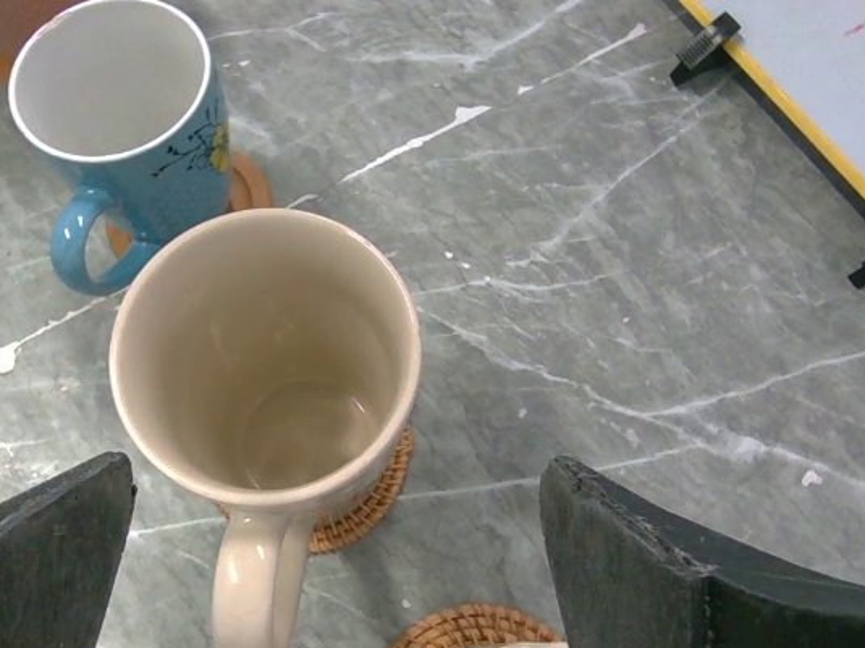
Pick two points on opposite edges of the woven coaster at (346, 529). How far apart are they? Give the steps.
Actual size ≈ 6.3 cm
Edges: (322, 553), (412, 453)
Size in the image = √((412 − 322)² + (553 − 453)²) = 135 px
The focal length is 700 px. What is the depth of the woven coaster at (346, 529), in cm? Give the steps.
Depth = focal length × actual size ÷ size in the image = 700 × 6.3 ÷ 135 = 32.7 cm
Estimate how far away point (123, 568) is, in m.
0.329
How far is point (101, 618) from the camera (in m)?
0.135
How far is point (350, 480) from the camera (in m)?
0.196
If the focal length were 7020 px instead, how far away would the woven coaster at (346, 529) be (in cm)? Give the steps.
Depth = focal length × actual size ÷ size in the image = 7020 × 6.3 ÷ 135 = 327.6 cm
